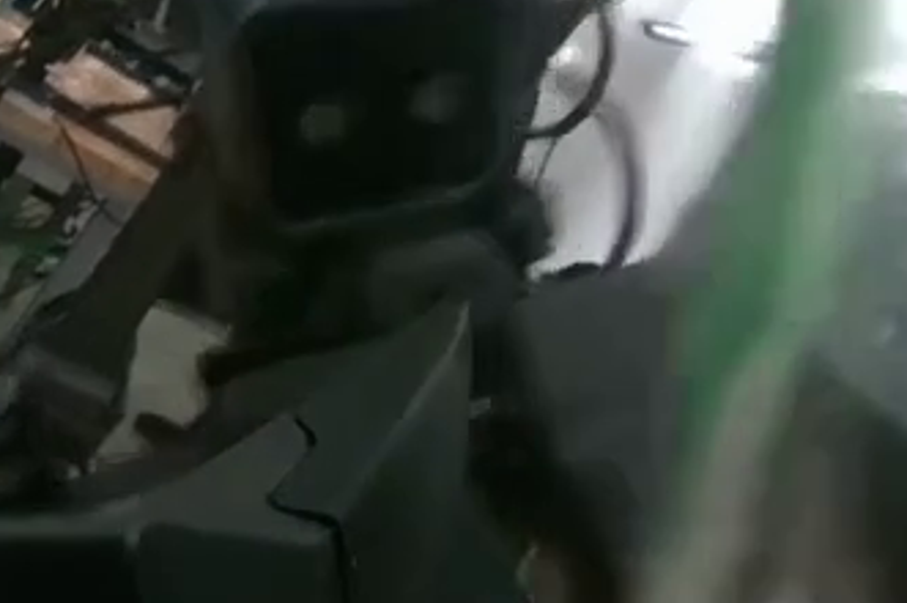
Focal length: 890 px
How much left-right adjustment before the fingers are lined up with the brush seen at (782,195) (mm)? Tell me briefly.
Probably 8 millimeters to the right.
